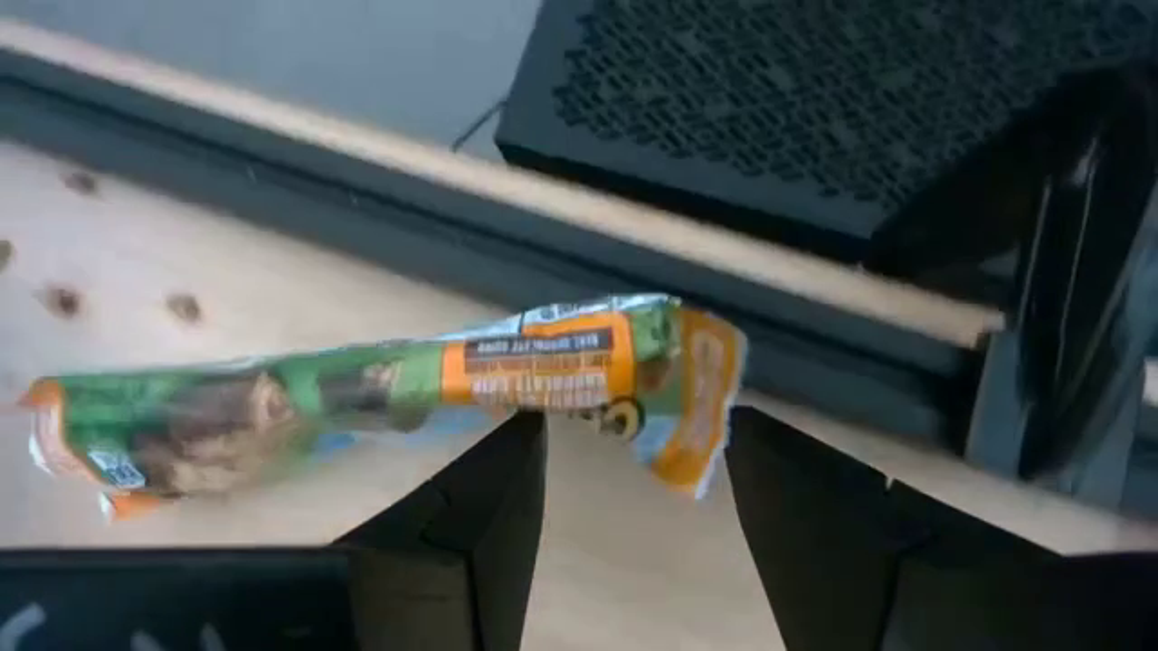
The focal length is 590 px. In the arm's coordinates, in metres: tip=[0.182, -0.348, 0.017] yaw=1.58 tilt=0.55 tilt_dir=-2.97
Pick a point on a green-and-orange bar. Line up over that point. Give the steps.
Green-and-orange bar: pixel (379, 402)
Where the gripper would land: (637, 426)
Offset right in the picture ≈ -0.043 m
Offset up in the picture ≈ 0.003 m
Picture right, in the arm's axes = (cos(yaw), sin(yaw)) = (cos(1.58), sin(1.58)) = (-0.009, 1.000)
Picture up, in the arm's axes = (-sin(yaw), cos(yaw)) = (-1.000, -0.009)
Move = offset right × picture right + offset up × picture up = -0.043 × (-0.009, 1.000) + 0.003 × (-1.000, -0.009) = (-0.003, -0.043) m
New position = tip + move = (0.182, -0.348) + (-0.003, -0.043) = (0.179, -0.391) m
Length of the move = √((-0.003)² + (-0.043)²) = 0.043 m
Lined up to begin with (within 0.02 m)? 0.043 ≥ 0.02, so no
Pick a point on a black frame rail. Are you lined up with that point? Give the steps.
Black frame rail: pixel (541, 223)
Where the gripper would land: (637, 426)
Offset right in the picture ≈ -0.020 m
Offset up in the picture ≈ 0.043 m
Picture right, in the arm's axes = (cos(yaw), sin(yaw)) = (cos(1.58), sin(1.58)) = (-0.009, 1.000)
Picture up, in the arm's axes = (-sin(yaw), cos(yaw)) = (-1.000, -0.009)
Move = offset right × picture right + offset up × picture up = -0.020 × (-0.009, 1.000) + 0.043 × (-1.000, -0.009) = (-0.043, -0.020) m
New position = tip + move = (0.182, -0.348) + (-0.043, -0.020) = (0.139, -0.368) m
Length of the move = √((-0.043)² + (-0.020)²) = 0.047 m
Lined up (within 0.02 m)? 0.047 ≥ 0.02, so no
